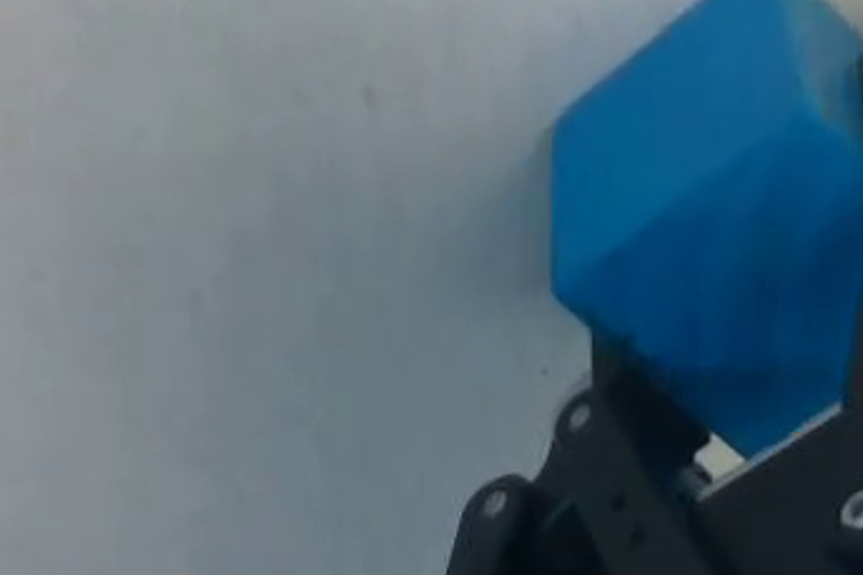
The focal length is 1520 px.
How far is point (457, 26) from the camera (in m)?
0.254
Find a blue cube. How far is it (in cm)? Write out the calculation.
Pixel: (723, 204)
Edges: (615, 338), (859, 103)
Size in pixels = √((859 − 615)² + (338 − 103)²) = 339 px
Real size ≈ 5.0 cm
Depth = focal length × real size / size in pixels = 1520 × 5.0 / 339 = 22.4 cm
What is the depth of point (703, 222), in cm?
21.9
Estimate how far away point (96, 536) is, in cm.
33.8
